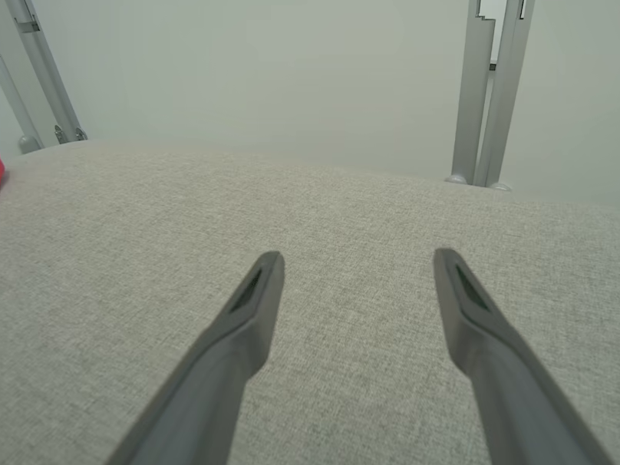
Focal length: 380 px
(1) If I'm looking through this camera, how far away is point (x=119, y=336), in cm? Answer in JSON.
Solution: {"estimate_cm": 18.8}
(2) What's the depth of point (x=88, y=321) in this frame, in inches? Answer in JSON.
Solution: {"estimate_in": 7.8}
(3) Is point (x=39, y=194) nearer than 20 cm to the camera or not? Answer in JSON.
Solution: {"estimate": false}
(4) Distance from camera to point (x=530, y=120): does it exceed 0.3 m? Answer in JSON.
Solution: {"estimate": true}
